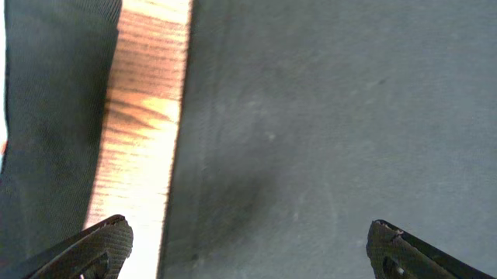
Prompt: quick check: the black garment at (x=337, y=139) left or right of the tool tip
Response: Right

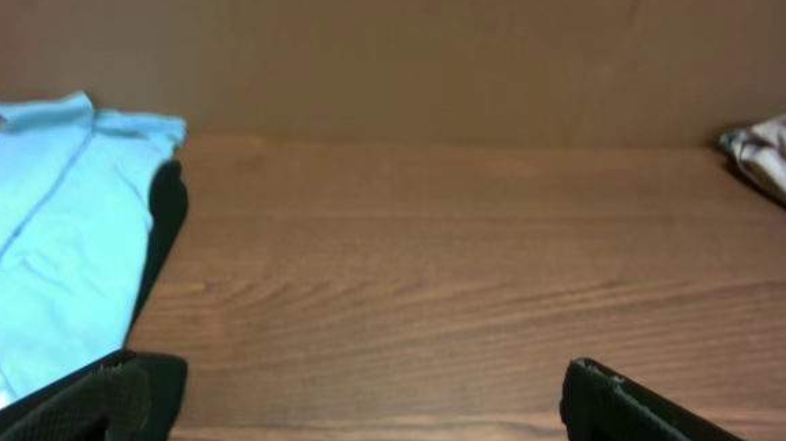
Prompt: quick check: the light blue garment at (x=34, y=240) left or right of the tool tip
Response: Left

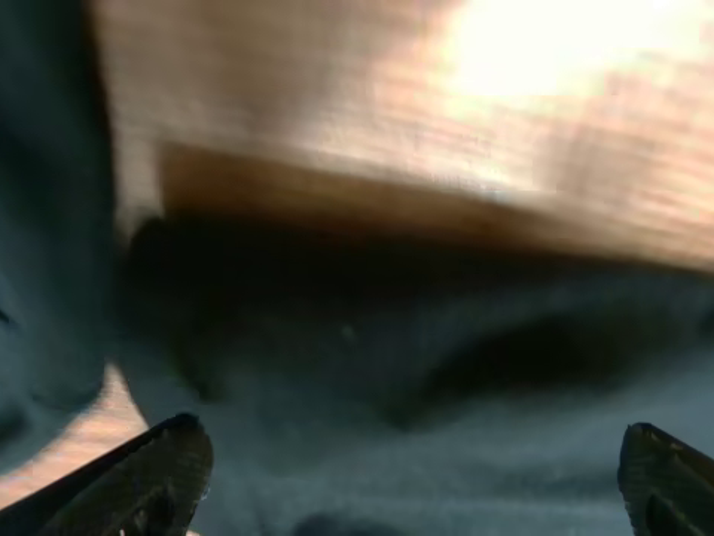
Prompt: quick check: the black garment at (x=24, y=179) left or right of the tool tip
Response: Left

